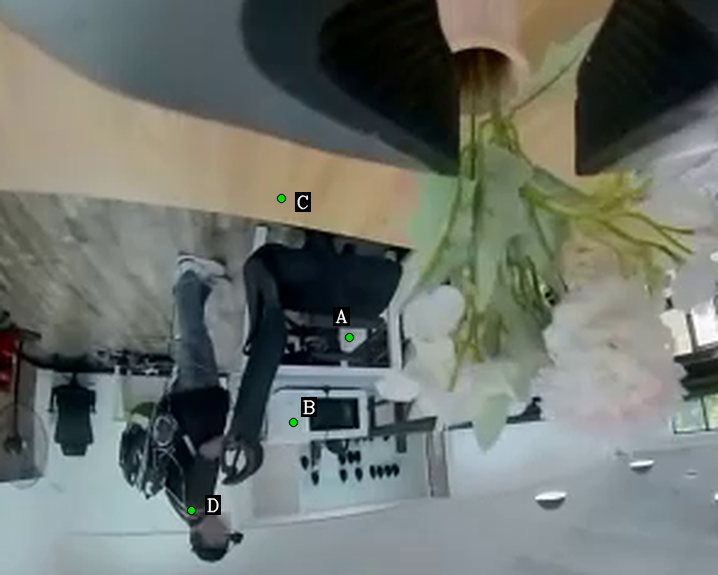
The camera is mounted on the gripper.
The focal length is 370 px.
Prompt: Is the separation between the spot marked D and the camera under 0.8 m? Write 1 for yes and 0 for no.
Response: 0

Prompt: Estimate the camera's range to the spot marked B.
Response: approx. 1.81 m

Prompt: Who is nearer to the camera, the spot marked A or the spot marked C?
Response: the spot marked C

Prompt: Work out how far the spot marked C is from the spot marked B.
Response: approx. 1.53 m

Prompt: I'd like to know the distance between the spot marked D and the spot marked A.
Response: approx. 1.71 m

